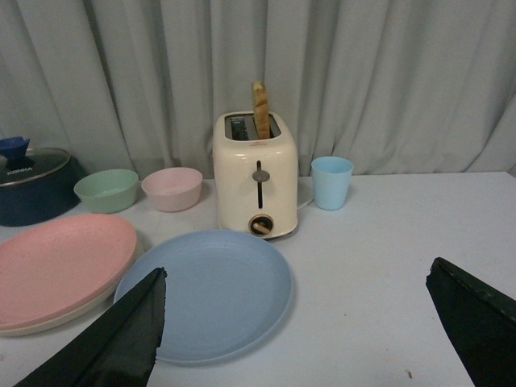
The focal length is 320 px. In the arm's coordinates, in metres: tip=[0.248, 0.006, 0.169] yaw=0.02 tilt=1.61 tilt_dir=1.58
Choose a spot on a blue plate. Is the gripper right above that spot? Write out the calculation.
Blue plate: at (230, 284)
Going straight down, the gripper lands: below the picture
Error right in the picture ≈ -0.054 m
Error up in the picture ≈ 0.263 m
Picture right, in the arm's axes = (cos(yaw), sin(yaw)) = (cos(0.02), sin(0.02)) = (1.000, 0.020)
Picture up, in the arm's axes = (-sin(yaw), cos(yaw)) = (-0.020, 1.000)
Move = error right * picture right + error up * picture up = -0.054 * (1.000, 0.020) + 0.263 * (-0.020, 1.000) = (-0.059, 0.262) m
Goal = tip + move = (0.248, 0.006) + (-0.059, 0.262) = (0.189, 0.268) m
Length of the move = sqrt((-0.059)^2 + 0.262^2) = 0.269 m
Lined up (within 0.02 m)? 0.269 >= 0.02, so no
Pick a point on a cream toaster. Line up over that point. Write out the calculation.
Cream toaster: at (255, 168)
Going straight down, the gripper lands: below the picture
Error right in the picture ≈ -0.015 m
Error up in the picture ≈ 0.349 m
Picture right, in the arm's axes = (cos(yaw), sin(yaw)) = (cos(0.02), sin(0.02)) = (1.000, 0.020)
Picture up, in the arm's axes = (-sin(yaw), cos(yaw)) = (-0.020, 1.000)
Move = error right * picture right + error up * picture up = -0.015 * (1.000, 0.020) + 0.349 * (-0.020, 1.000) = (-0.022, 0.349) m
Goal = tip + move = (0.248, 0.006) + (-0.022, 0.349) = (0.226, 0.355) m
Length of the move = sqrt((-0.022)^2 + 0.349^2) = 0.350 m
Lined up before moving (within 0.02 m)? 0.350 >= 0.02, so no
